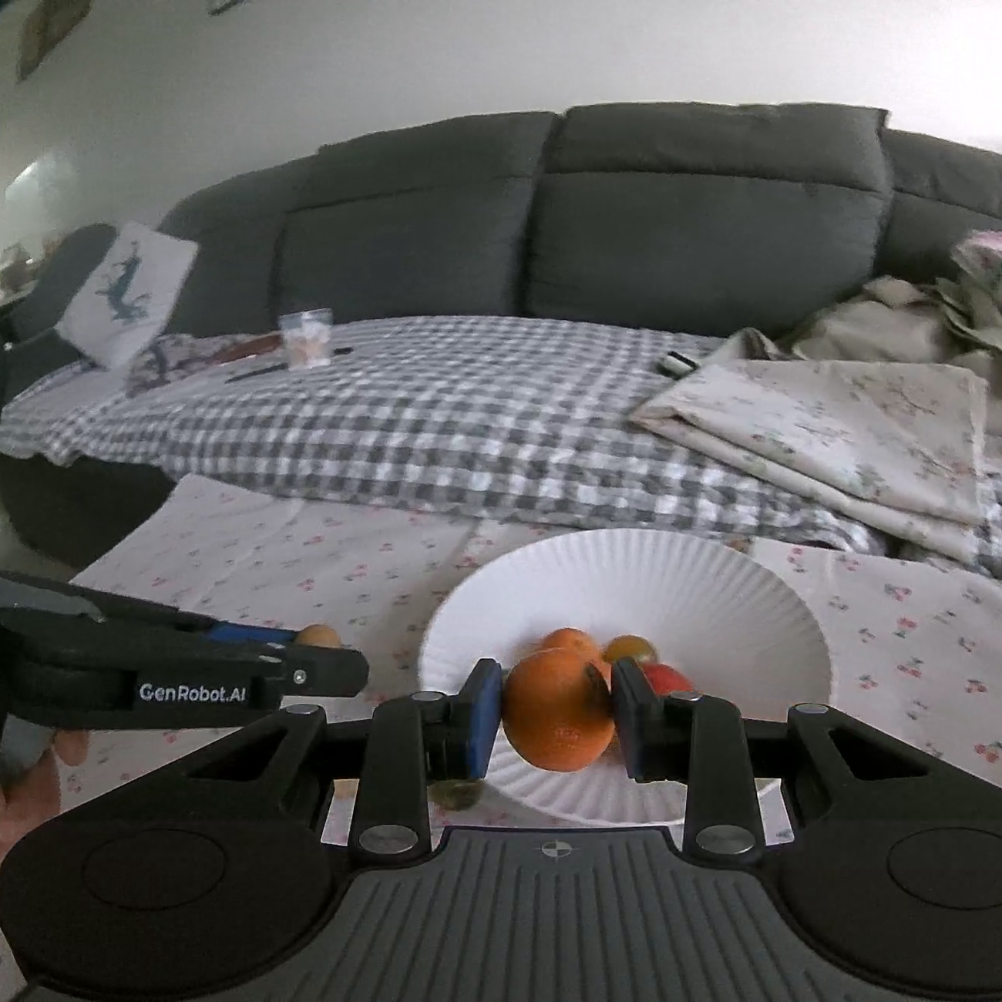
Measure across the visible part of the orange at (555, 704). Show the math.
Real size ~ 3.1 cm
Opposite edges: (550, 649), (563, 771)
Size in pixels = sqrt((563 - 550)**2 + (771 - 649)**2) = 123 px
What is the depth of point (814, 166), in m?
0.704
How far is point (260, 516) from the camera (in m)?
0.508
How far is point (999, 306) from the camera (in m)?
0.475
